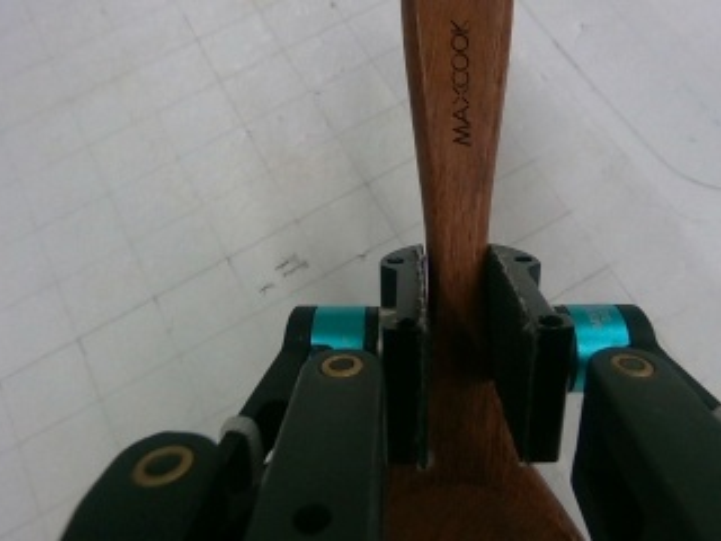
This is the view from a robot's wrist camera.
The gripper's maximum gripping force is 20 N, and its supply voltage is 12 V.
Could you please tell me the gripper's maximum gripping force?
The gripper's maximum gripping force is 20 N.
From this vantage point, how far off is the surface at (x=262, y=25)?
17.1 cm
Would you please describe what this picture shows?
A black robotic gripper with teal accents is holding a brown wooden utensil by its handle above a pale surface marked with lines.
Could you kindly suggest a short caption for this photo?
A robotic gripper grasps a wooden kitchen utensil.
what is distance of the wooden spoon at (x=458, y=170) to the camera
8.6 cm
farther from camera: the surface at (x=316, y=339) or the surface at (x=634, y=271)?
The surface at (x=634, y=271)
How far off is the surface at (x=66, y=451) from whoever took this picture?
13.7 cm
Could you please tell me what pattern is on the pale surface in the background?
The pale surface is marked with a grid of thin dark lines.
